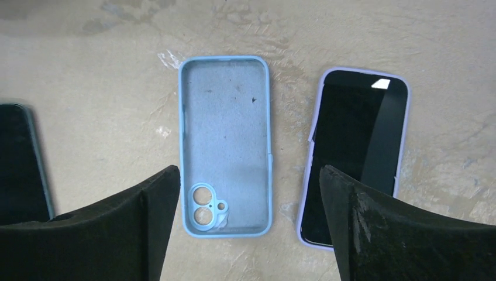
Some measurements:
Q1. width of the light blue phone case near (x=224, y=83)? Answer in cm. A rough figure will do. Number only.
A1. 8

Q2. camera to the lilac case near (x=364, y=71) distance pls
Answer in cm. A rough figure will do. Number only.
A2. 21

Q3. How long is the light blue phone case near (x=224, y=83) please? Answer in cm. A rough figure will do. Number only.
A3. 15

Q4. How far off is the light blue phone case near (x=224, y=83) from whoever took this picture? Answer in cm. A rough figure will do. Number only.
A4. 22

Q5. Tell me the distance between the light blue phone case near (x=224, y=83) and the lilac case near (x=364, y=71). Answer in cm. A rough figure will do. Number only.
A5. 12

